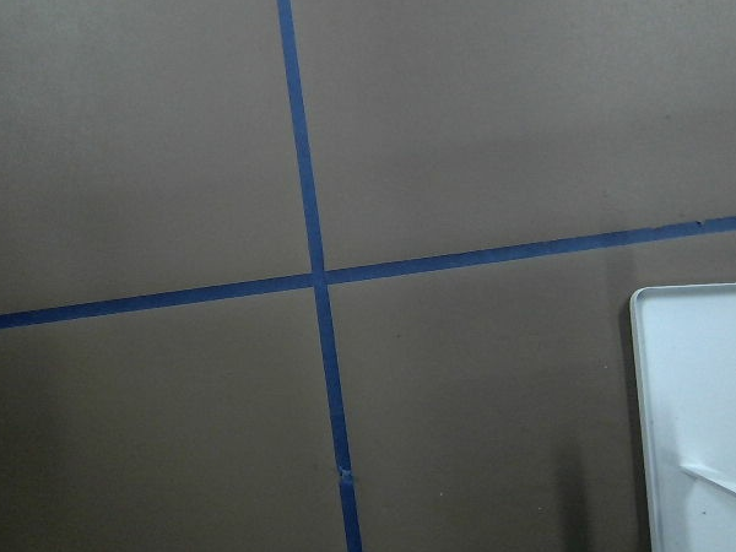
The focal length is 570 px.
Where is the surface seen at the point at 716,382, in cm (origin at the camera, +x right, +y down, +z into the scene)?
(23.6, 7.2, 38.7)

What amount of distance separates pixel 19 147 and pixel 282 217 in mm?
202

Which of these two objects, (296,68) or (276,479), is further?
(296,68)

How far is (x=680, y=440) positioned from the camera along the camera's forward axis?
1.259 ft

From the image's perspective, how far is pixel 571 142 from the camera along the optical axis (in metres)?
0.406

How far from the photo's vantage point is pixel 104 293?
15.86 inches

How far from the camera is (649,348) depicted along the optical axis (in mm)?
390

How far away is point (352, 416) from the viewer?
39.2cm

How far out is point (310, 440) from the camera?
0.391 meters

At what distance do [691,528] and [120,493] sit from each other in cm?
38.4

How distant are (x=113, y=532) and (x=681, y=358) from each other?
0.405 metres

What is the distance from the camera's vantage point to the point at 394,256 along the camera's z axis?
40.1cm

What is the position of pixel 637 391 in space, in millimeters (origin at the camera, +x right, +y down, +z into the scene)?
(182, 79, 389)

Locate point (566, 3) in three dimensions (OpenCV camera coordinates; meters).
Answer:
(0.144, -0.199, 0.415)

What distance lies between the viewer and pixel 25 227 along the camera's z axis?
1.340 ft

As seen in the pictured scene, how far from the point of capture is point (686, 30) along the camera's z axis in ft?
1.349

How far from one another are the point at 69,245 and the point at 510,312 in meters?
0.317

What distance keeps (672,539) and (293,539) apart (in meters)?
0.252

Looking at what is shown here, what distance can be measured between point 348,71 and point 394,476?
0.944ft
